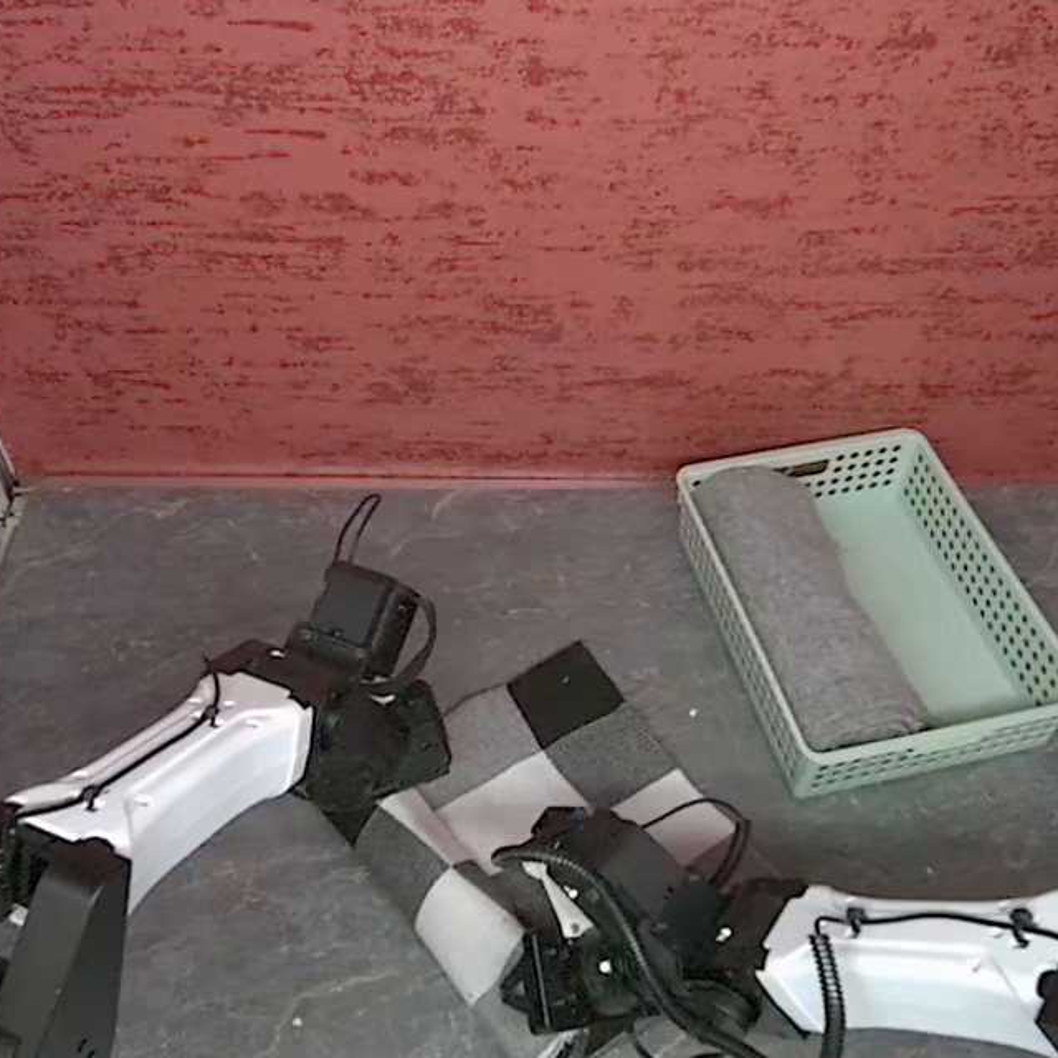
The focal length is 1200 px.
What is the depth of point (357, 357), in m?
1.143
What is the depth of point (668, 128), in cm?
95.2
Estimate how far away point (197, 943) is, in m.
0.924
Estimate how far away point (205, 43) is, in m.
0.904
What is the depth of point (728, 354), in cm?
112.9
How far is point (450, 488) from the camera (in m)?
1.245
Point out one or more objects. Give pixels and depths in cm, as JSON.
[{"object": "grey knitted scarf", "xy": [774, 531], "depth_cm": 108.8}]
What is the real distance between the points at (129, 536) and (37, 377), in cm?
17.7
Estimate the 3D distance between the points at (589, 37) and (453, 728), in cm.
56.1
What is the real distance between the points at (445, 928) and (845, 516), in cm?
59.4
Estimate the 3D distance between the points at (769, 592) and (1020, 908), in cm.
53.8
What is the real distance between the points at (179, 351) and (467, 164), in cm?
34.2
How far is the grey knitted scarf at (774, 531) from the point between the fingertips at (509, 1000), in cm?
47.8
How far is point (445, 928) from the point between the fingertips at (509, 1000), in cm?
7.0
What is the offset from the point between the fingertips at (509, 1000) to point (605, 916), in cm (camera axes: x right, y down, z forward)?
5.6, -11.1, -18.7
